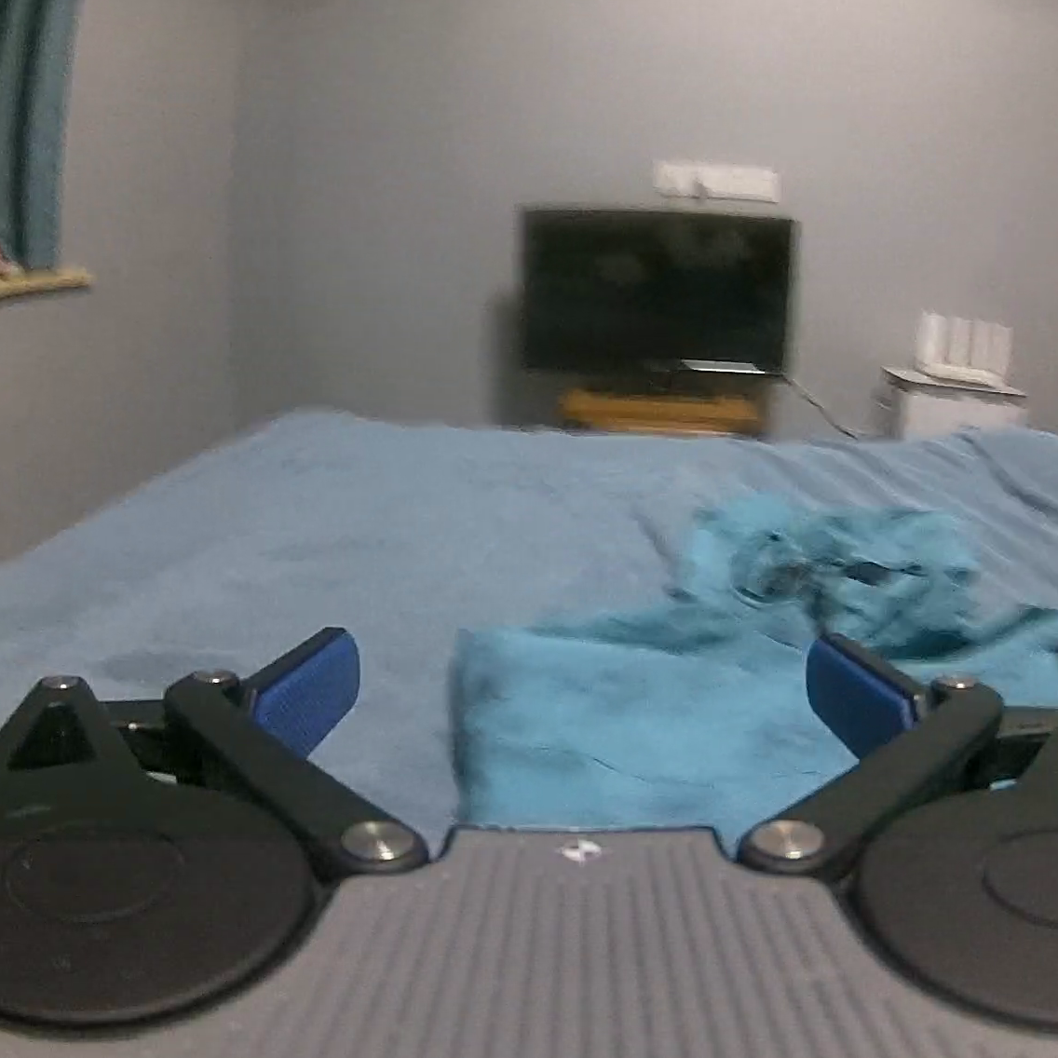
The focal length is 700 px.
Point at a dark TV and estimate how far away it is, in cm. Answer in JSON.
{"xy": [617, 289], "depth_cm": 185.3}
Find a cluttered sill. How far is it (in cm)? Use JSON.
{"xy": [38, 285], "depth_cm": 128.5}
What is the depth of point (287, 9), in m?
1.837
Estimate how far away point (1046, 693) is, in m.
0.452
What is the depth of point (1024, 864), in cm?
4.8
